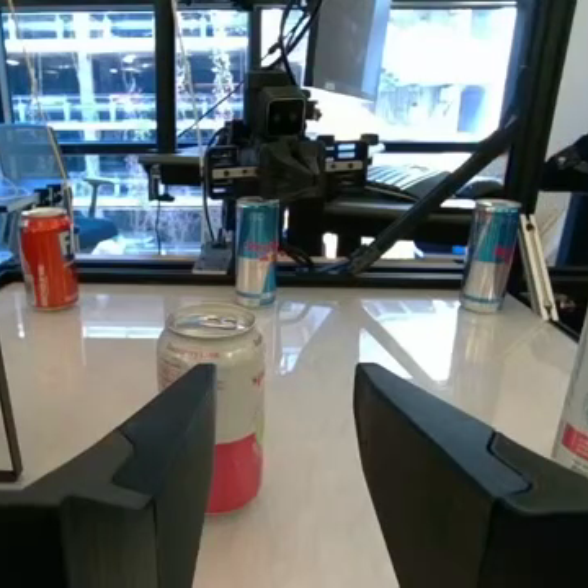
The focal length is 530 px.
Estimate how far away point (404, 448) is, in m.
0.08
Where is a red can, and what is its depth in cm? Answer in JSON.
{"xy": [48, 255], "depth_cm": 63.5}
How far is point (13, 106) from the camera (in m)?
3.10
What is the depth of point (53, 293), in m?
0.65
